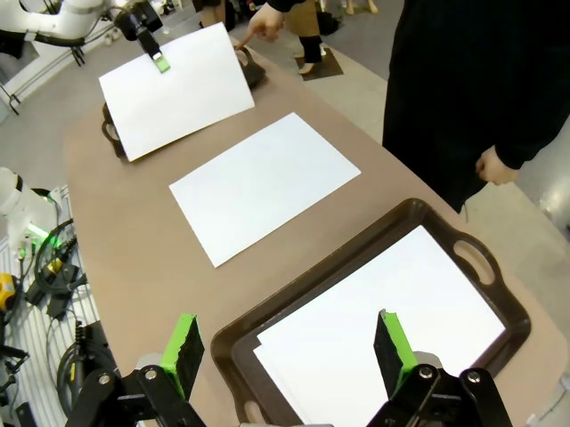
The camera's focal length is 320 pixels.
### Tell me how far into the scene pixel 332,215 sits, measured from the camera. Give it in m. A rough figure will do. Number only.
0.51

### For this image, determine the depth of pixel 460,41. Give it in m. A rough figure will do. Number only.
0.44

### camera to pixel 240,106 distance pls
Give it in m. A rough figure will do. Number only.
0.67

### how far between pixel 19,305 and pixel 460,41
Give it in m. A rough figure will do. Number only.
1.24

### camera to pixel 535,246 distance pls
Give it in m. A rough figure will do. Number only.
1.29

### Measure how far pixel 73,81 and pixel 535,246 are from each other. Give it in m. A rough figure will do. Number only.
4.36

